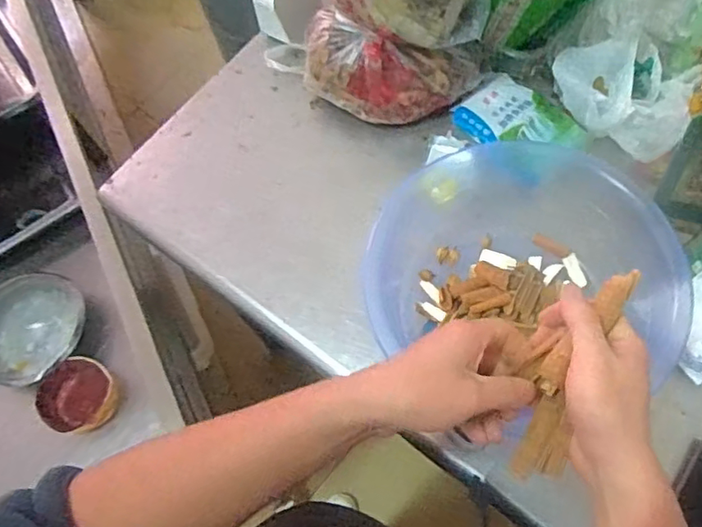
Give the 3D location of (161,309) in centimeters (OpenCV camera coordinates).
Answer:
(-28.6, 7.2, 92.4)

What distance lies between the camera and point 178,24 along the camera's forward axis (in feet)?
5.218

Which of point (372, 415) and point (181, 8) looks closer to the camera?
point (372, 415)

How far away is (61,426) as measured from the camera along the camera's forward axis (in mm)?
809

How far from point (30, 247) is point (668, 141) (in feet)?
2.829

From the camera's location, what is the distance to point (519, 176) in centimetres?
71.5

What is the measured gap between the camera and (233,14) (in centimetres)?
124.8

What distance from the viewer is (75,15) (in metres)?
1.284

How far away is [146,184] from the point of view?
77.3 centimetres

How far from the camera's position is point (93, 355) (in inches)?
33.72

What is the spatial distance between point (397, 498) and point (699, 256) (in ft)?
2.841

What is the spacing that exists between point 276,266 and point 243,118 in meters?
0.195

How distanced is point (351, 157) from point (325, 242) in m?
0.111

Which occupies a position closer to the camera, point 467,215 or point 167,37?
point 467,215

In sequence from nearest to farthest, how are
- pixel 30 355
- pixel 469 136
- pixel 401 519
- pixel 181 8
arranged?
pixel 469 136 < pixel 30 355 < pixel 401 519 < pixel 181 8

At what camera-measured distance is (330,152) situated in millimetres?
760

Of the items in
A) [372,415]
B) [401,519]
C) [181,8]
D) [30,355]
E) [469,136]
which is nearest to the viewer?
[372,415]

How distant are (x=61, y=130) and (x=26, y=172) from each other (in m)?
0.237

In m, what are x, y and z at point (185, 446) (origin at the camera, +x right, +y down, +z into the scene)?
(-0.102, 0.114, 0.367)

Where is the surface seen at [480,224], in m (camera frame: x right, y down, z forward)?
(0.166, -0.049, 0.742)

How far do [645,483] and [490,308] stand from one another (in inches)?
12.19

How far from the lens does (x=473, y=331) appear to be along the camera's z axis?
0.386 m
